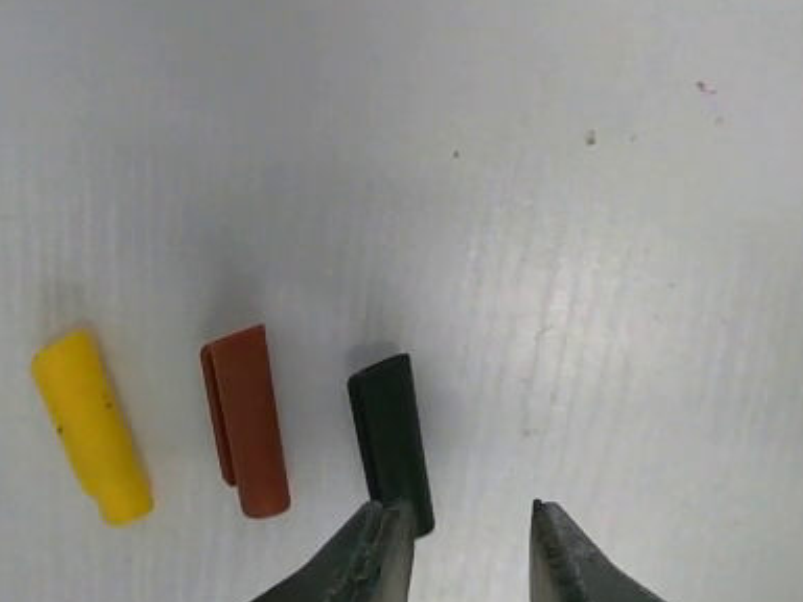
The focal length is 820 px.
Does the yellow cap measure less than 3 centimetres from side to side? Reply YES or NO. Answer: YES
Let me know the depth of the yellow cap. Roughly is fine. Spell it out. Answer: seventeen centimetres
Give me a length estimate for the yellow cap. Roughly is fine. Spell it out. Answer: four centimetres
